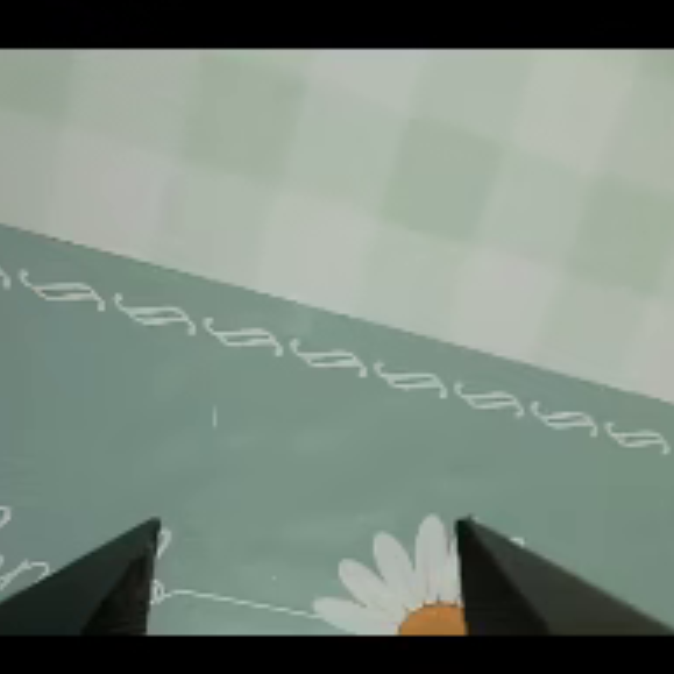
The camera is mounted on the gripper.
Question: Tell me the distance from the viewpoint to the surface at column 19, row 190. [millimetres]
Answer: around 297 mm

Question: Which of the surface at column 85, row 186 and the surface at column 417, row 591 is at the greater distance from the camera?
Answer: the surface at column 417, row 591

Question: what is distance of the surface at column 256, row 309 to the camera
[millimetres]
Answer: around 322 mm

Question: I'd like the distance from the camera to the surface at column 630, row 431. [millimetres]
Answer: around 361 mm

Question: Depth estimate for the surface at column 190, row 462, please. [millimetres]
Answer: around 332 mm

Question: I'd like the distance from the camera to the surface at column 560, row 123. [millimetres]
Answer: around 325 mm

